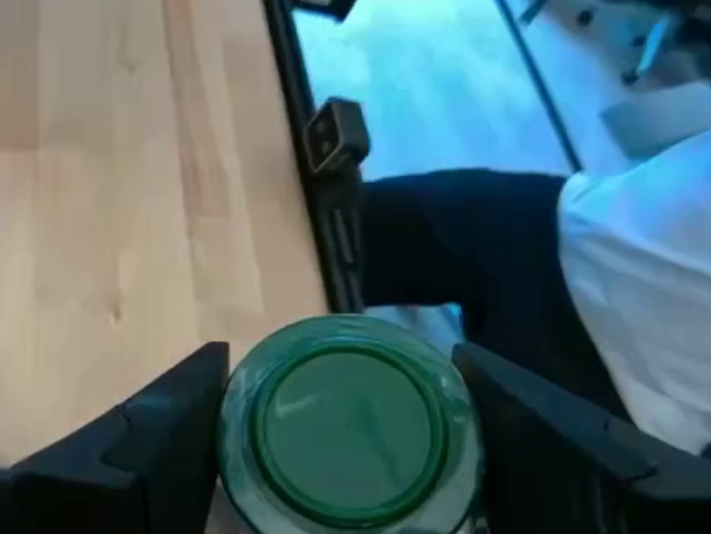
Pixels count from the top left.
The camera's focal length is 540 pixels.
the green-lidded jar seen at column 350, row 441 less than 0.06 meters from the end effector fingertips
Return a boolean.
True
